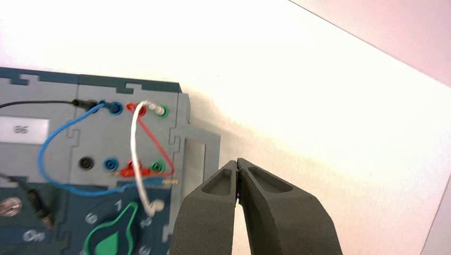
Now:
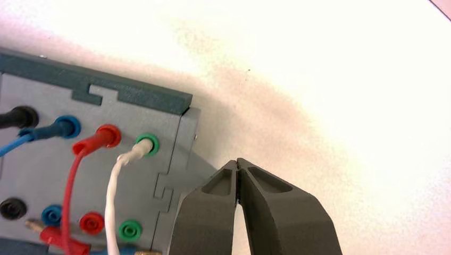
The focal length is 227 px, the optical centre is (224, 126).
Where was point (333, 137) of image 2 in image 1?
[283, 109]
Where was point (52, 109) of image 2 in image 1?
[106, 99]
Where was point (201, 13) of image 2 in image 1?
[180, 46]
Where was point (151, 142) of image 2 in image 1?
[163, 108]
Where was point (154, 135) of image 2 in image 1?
[164, 105]
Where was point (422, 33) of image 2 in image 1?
[319, 36]
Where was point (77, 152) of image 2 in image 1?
[128, 109]
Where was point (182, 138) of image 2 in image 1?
[181, 105]
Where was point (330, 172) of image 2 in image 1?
[288, 134]
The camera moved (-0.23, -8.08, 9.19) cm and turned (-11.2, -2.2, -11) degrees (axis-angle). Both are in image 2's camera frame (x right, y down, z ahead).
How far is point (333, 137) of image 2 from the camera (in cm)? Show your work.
In image 1: (283, 109)
Lens distortion: small
Without the rotation = (283, 109) rotated by (11.2, 2.2, 11) degrees = (301, 76)
Parallax in y = 76 − 137 = -61 px
Pixels from centre = 76 − 126 = -50 px
Depth = (focal length × move down − pixels from centre × move ahead) / parallax = (227 × (-8.08) − (-50) × 9.19) / (-61) = (-1834.16 − (-459.5)) / (-61) = -1374.66 / (-61) = 22.5 cm
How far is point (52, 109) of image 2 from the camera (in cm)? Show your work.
In image 1: (106, 99)
Lens distortion: small
Without the rotation = (106, 99) rotated by (11.2, 2.2, 11) degrees = (123, 31)
Parallax in y = 31 − 109 = -78 px
Pixels from centre = 31 − 126 = -95 px
Depth = (focal length × move down − pixels from centre × move ahead) / parallax = (227 × (-8.08) − (-95) × 9.19) / (-78) = (-1834.16 − (-873.05)) / (-78) = -961.11 / (-78) = 12.3 cm
